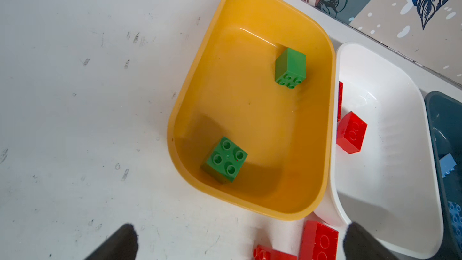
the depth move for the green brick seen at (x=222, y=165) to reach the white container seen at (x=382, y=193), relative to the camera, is farther
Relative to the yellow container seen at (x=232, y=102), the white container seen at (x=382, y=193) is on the right in the image.
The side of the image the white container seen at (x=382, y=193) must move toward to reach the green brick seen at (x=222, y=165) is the left.
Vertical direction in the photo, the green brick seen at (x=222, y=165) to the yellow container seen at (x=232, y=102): up.
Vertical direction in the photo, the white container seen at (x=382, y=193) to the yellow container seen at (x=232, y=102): up.
